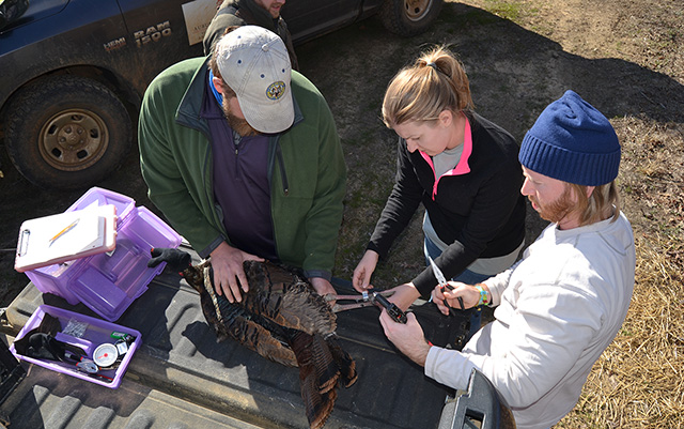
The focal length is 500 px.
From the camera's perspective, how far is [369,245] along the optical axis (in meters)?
3.13

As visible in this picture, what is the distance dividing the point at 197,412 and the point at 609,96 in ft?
19.3

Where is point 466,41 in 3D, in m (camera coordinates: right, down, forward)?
(1.74, -2.42, 6.95)

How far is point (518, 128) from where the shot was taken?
224 inches

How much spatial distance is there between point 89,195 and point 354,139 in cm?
295

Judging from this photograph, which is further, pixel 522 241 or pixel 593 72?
pixel 593 72

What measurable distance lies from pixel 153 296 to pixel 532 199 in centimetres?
249

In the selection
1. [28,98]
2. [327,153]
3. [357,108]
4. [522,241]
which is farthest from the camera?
[357,108]

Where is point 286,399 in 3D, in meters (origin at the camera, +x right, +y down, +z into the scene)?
(-0.31, 1.04, 2.80)

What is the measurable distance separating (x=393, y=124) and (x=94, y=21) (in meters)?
3.37

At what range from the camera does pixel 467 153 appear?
2555mm

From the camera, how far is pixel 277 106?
7.63 feet

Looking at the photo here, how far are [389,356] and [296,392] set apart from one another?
1.94 ft

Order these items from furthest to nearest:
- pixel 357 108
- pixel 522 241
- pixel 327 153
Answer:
1. pixel 357 108
2. pixel 522 241
3. pixel 327 153

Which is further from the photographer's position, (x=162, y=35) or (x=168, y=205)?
(x=162, y=35)

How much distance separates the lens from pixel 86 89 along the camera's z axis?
4.66m

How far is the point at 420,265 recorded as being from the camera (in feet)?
15.1

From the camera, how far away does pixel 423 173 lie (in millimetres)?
2867

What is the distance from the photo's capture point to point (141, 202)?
16.4 ft

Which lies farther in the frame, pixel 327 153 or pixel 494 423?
pixel 327 153

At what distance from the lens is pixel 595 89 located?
245 inches

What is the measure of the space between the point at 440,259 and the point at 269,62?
1452 mm

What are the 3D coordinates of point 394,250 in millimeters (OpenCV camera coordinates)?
(505, 347, 4750)
